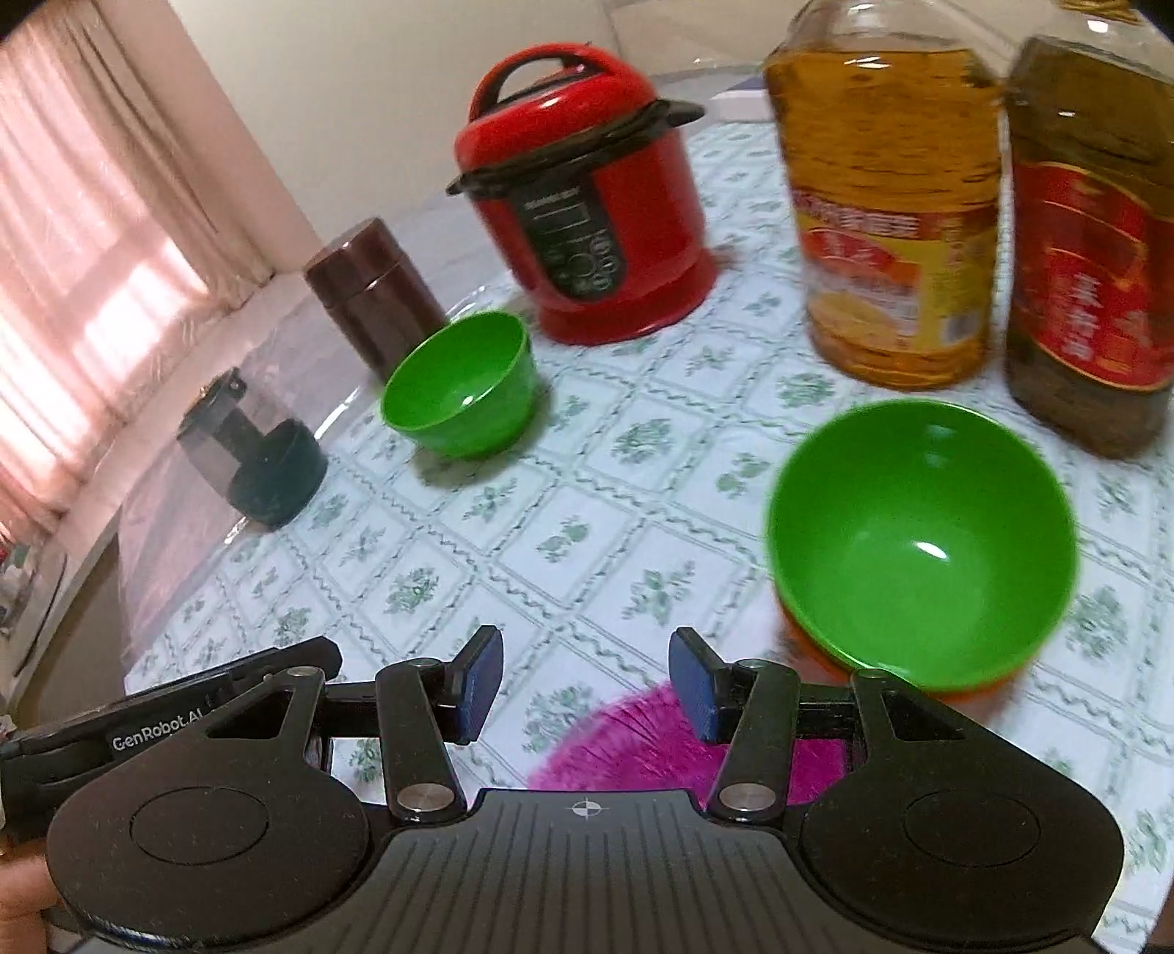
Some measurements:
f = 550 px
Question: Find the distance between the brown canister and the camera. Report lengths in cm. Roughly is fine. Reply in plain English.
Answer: Close to 54 cm.

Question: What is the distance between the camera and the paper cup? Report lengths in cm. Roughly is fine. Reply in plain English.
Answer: There isn't a paper cup in this view.

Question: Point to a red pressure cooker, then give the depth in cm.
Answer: <588, 199>, 40 cm

